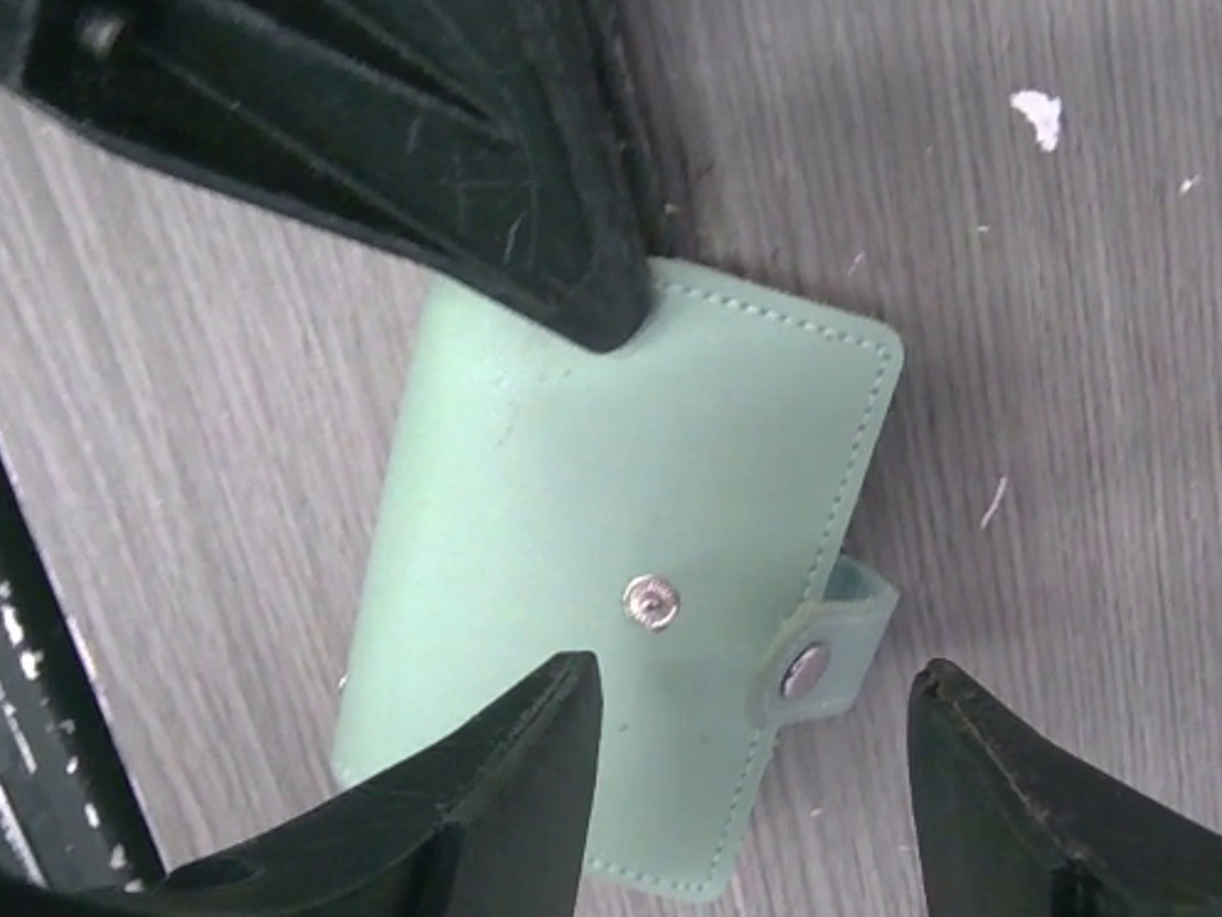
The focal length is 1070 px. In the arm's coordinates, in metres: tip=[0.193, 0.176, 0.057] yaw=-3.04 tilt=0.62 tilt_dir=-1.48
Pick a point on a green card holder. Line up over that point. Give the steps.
Green card holder: pixel (624, 484)
Going straight down, the gripper lands at: (747, 630)
Error right in the picture ≈ -0.020 m
Error up in the picture ≈ 0.023 m
Picture right, in the arm's axes = (cos(yaw), sin(yaw)) = (cos(-3.04), sin(-3.04)) = (-0.995, -0.101)
Picture up, in the arm's axes = (-sin(yaw), cos(yaw)) = (0.101, -0.995)
Move = error right × picture right + error up × picture up = -0.020 × (-0.995, -0.101) + 0.023 × (0.101, -0.995) = (0.022, -0.021) m
Target = tip + move = (0.193, 0.176) + (0.022, -0.021) = (0.215, 0.155) m
Length of the move = √(0.022² + (-0.021)²) = 0.030 m
Already lined up (within 0.02 m)? 0.030 ≥ 0.02, so no
